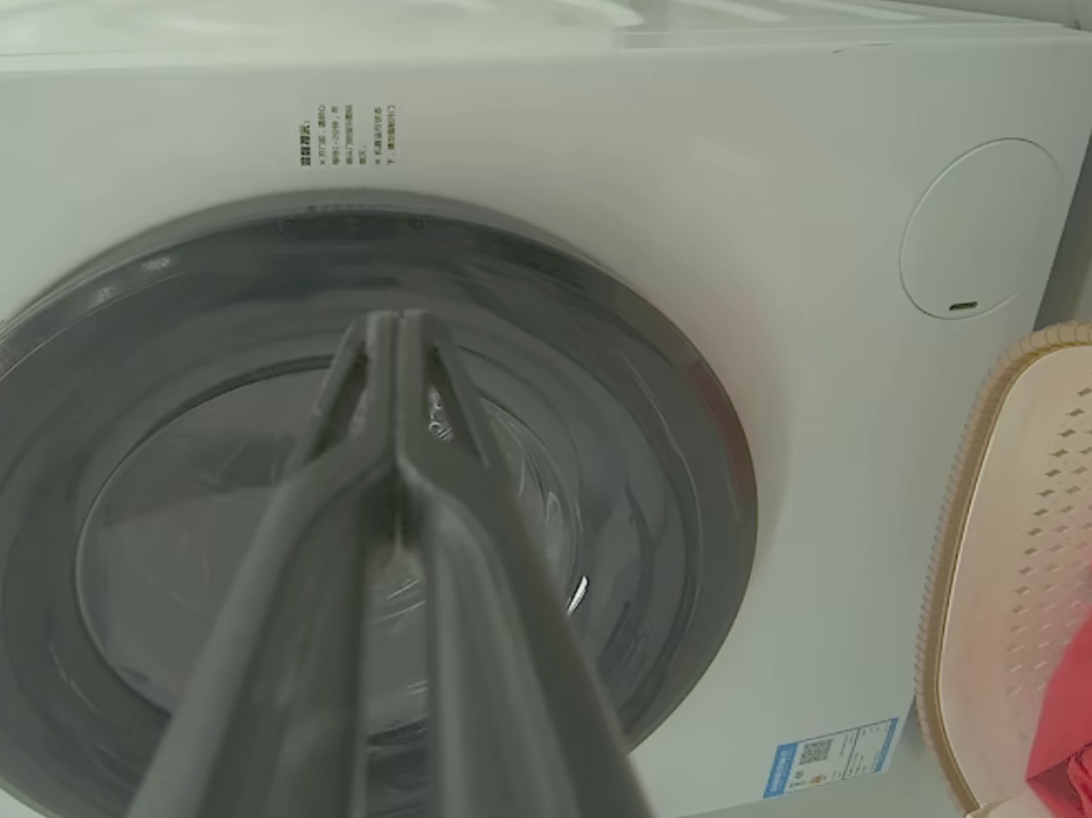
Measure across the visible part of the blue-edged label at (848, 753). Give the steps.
Real size ≈ 10.0 cm
Edge pixels: (771, 772), (892, 743)
Size in pixels = √((892 - 771)² + (772 - 743)²) = 124 px
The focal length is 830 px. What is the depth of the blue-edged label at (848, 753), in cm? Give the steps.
Distance = focal length × real size / size in pixels = 830 × 10.0 / 124 = 66.9 cm
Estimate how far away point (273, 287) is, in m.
0.408
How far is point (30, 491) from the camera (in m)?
0.436
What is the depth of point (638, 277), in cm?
44.9
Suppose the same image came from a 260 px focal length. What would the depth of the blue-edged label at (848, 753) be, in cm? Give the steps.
Distance = focal length × real size / size in pixels = 260 × 10.0 / 124 = 21.0 cm
